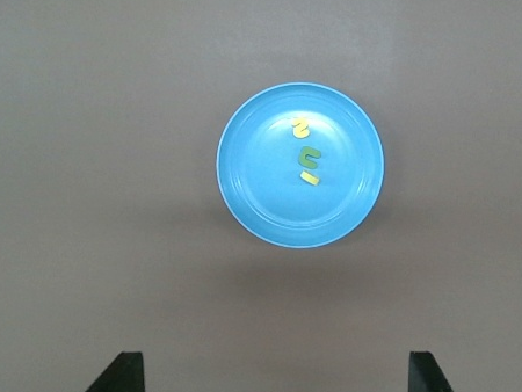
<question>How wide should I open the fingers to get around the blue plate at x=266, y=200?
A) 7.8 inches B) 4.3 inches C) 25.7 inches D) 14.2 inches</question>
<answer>A)</answer>
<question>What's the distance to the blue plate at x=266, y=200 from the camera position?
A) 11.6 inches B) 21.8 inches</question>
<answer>B)</answer>
